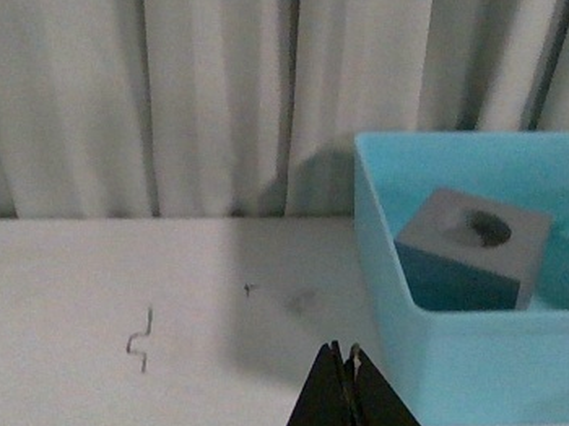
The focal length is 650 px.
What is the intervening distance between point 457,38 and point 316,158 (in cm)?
15.7

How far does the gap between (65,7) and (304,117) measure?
8.24 inches

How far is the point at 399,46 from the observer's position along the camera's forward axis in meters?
0.527

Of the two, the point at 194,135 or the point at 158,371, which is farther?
the point at 194,135

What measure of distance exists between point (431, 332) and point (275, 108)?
0.263 m

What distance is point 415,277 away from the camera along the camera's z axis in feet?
1.481

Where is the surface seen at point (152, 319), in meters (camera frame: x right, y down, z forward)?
(-0.103, 0.083, 0.501)

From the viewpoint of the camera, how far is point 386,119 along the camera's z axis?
0.567 metres

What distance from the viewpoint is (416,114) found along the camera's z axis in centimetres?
57.1

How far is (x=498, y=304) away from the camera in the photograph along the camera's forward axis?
431 millimetres

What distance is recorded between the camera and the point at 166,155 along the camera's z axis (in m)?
0.577

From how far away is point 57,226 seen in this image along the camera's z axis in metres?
0.604

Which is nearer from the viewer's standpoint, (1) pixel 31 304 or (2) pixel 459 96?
(1) pixel 31 304

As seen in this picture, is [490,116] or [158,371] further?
[490,116]

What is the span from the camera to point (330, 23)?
1.643 ft

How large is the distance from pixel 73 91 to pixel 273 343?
0.859 ft

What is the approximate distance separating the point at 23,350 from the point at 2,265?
11.0cm

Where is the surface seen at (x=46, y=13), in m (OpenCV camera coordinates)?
(-0.181, -0.152, 0.488)

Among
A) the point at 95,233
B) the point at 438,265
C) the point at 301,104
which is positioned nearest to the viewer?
the point at 438,265

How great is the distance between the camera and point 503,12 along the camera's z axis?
20.81 inches

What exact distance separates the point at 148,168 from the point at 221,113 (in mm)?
93

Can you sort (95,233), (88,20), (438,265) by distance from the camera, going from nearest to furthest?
(438,265), (88,20), (95,233)

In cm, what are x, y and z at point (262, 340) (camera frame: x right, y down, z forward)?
(-1.7, 9.5, 48.4)
